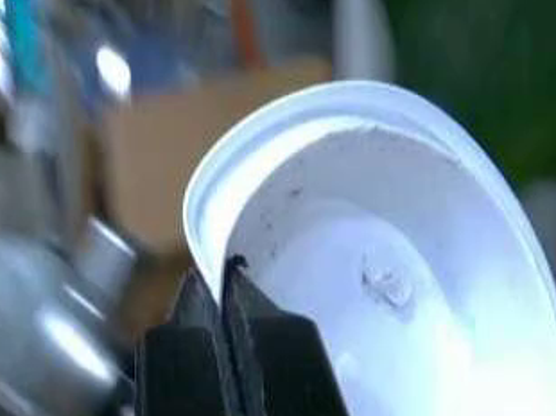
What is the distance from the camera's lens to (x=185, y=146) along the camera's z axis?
32.27 inches

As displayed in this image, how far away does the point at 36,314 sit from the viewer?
435 millimetres

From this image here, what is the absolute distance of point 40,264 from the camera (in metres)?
0.45

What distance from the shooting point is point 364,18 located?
0.74m

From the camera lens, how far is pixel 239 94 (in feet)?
2.78

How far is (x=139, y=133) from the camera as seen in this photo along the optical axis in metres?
0.80

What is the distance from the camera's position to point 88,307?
448 millimetres

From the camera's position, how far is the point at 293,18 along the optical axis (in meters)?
1.12
